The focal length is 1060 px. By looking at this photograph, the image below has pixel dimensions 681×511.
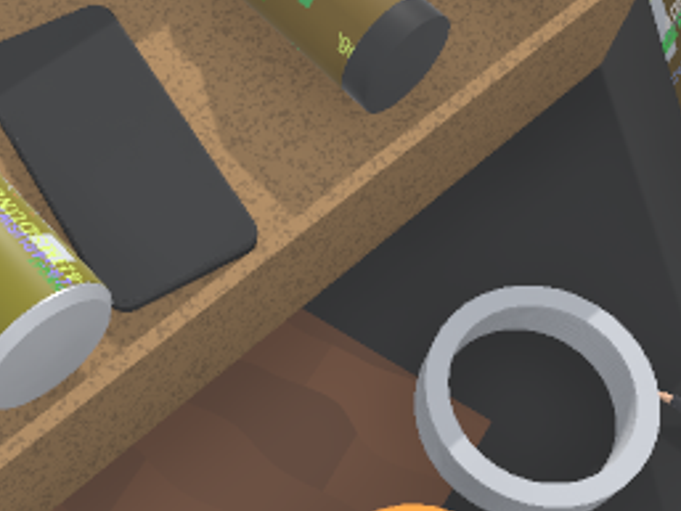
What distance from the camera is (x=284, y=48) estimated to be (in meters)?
0.52

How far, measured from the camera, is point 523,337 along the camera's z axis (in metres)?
0.47

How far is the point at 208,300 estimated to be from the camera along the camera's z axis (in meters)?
0.37

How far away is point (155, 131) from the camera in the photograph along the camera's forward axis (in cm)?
47.9

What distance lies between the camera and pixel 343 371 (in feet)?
1.46

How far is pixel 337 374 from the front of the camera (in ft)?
1.46

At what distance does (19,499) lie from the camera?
1.207 feet

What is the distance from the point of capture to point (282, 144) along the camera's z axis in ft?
1.62
